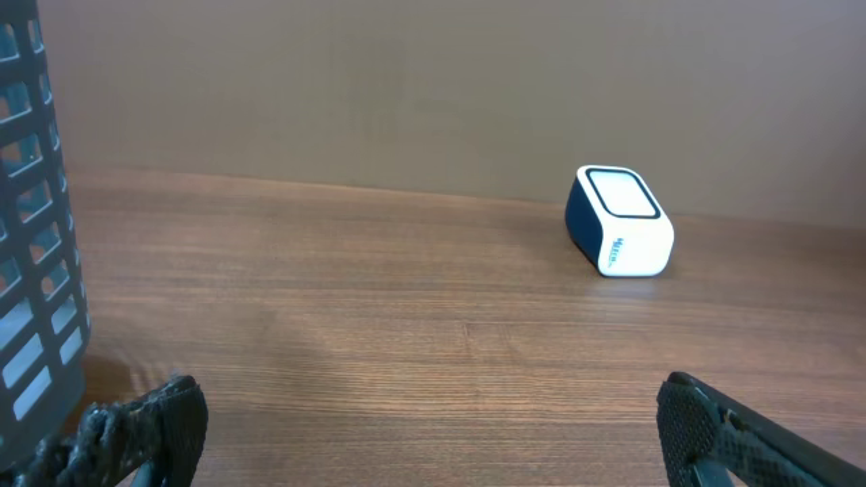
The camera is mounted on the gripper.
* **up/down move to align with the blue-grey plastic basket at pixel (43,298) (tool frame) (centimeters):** down by 5
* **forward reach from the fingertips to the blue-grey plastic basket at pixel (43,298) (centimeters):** 11
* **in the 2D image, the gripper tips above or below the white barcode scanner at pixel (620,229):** below
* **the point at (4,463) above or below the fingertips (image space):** below
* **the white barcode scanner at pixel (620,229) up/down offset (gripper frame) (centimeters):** down by 12
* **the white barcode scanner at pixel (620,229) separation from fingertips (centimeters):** 42
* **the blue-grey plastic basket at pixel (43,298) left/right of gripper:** left
